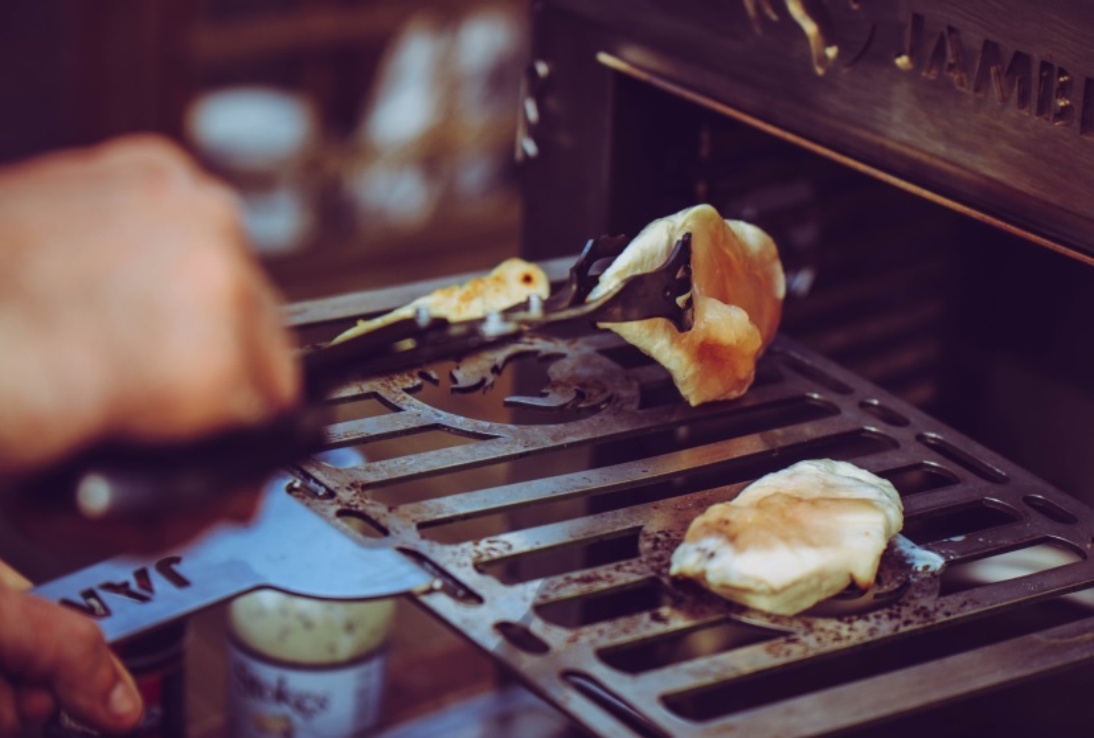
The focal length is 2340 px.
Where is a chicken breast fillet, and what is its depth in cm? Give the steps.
Pixel: (794, 536)
Endpoints: (672, 573), (900, 504)
Apparent size = √((900 − 672)² + (573 − 504)²) = 238 px
True size ≈ 11.3 cm
Distance from the camera = focal length × true size ÷ apparent size = 2340 × 11.3 ÷ 238 = 111.1 cm
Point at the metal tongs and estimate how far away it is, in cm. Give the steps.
Pixel: (341, 361)
Endpoints: (29, 504), (685, 255)
Apparent size = √((685 − 29)² + (504 − 255)²) = 702 px
True size ≈ 27.8 cm
Distance from the camera = focal length × true size ÷ apparent size = 2340 × 27.8 ÷ 702 = 92.7 cm
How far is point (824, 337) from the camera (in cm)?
149.6
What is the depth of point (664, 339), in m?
1.229
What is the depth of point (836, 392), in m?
1.298
